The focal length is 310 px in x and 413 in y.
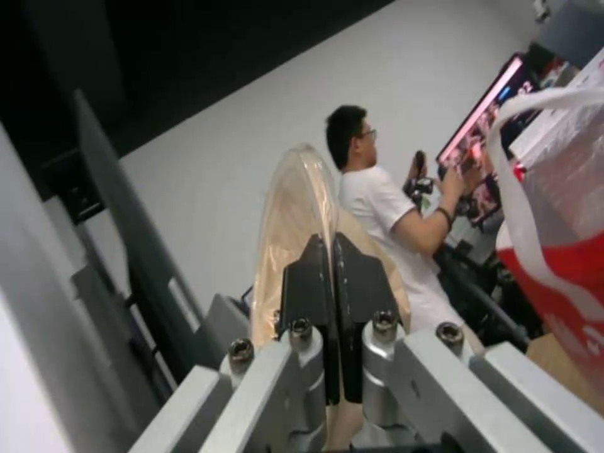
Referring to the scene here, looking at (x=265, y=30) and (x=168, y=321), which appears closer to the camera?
(x=168, y=321)

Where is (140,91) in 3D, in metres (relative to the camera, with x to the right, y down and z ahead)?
(-1.366, -0.872, 2.556)

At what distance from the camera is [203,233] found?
2453mm

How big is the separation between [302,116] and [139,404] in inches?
107.82

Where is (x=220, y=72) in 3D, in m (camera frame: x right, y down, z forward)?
(-0.787, -1.134, 2.927)

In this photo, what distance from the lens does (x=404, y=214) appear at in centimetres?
116.0

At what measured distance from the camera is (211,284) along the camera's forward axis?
2.349 m

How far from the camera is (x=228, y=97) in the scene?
2928 millimetres

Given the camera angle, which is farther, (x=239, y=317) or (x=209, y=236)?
(x=209, y=236)

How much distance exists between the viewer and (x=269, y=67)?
123.97 inches

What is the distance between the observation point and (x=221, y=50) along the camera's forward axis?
2.964 m

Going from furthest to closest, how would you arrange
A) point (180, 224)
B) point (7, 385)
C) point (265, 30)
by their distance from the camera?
point (265, 30)
point (180, 224)
point (7, 385)

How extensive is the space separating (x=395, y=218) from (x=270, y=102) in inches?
86.40

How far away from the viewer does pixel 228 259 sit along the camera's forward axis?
2446mm

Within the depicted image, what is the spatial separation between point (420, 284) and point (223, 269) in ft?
5.412

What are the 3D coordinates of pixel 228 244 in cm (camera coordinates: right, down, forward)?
(-60.2, 9.2, 247.9)

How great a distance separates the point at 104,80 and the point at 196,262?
1.129 metres

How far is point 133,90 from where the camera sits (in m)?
2.508

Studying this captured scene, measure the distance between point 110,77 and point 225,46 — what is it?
1.232 m

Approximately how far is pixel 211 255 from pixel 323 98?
1699mm

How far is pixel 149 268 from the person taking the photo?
48.4cm

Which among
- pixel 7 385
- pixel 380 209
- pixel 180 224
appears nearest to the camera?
pixel 7 385

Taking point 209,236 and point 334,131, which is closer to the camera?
point 334,131
